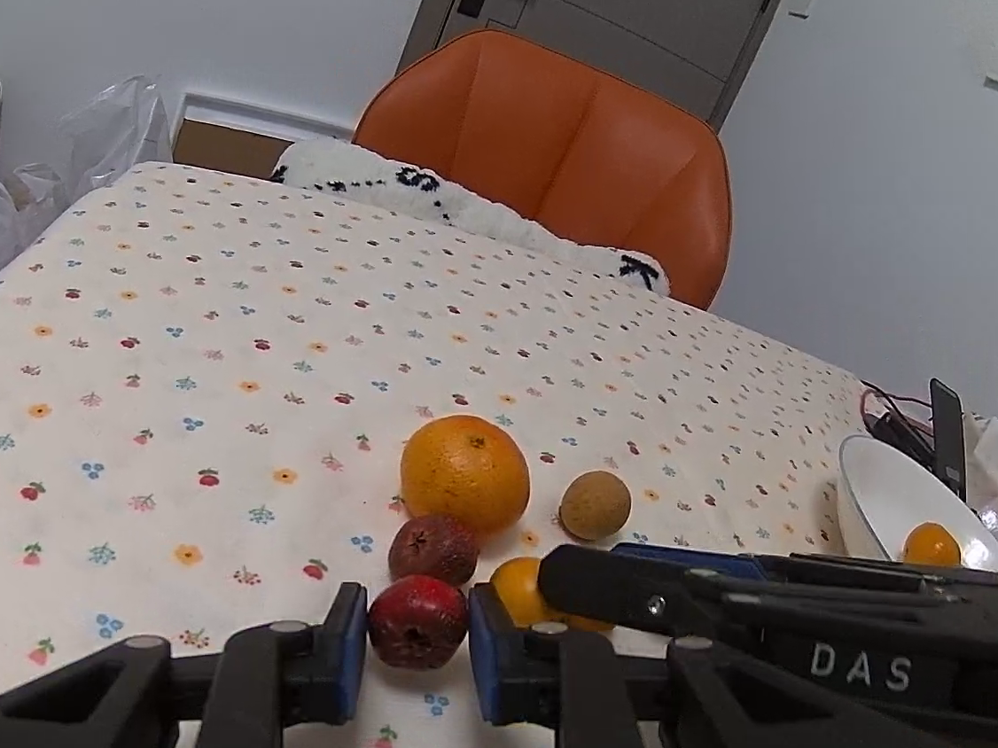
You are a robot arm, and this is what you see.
Query: Point to a fuzzy white cushion, then give the depth in centimetres. Return JSON.
Result: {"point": [428, 197], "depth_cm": 70}
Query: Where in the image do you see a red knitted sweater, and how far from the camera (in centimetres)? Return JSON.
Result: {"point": null, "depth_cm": null}
Query: At which pixel can you see a large orange, and how far away, in centimetres? Return JSON.
Result: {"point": [466, 471], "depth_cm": 20}
Query: What depth would a depth sensor at the camera report for the white bowl? [centimetres] No need to be exact. Return JSON.
Result: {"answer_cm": 34}
